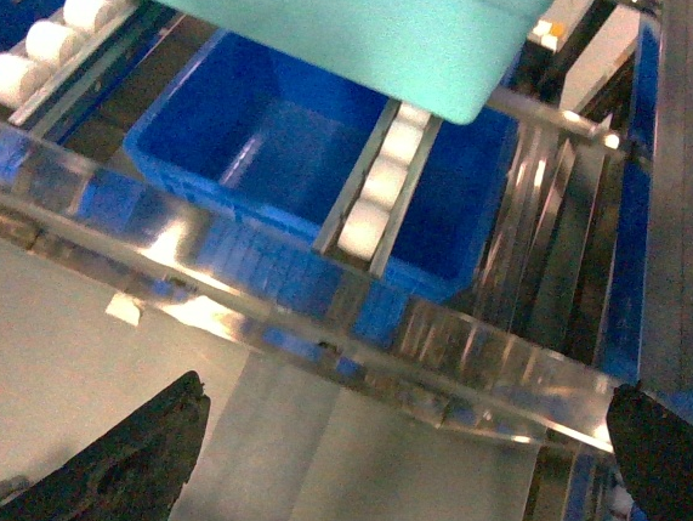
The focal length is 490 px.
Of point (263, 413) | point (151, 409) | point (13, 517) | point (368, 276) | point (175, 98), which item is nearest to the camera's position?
point (13, 517)

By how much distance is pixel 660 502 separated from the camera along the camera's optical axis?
78mm

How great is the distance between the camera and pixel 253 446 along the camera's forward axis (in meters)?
0.819

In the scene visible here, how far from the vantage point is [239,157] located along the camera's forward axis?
822 mm

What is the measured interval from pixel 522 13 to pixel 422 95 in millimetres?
69

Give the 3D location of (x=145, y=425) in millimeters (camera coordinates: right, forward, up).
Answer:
(-33, 80, -27)

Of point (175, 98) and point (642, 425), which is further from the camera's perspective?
point (175, 98)

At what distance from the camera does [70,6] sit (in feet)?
1.033

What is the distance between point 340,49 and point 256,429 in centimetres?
70.7

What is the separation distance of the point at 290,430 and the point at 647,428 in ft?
2.678

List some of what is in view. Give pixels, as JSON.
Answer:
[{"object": "royal-blue crate", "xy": [272, 148]}]

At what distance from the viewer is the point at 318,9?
255 millimetres

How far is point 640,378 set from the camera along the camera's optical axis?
25.3 cm

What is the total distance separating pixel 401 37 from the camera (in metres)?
0.261

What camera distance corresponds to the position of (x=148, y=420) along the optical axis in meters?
0.081

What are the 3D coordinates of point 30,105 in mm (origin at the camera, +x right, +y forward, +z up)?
(-188, 300, 93)

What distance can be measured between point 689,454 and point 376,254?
20.6 centimetres

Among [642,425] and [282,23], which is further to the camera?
[282,23]
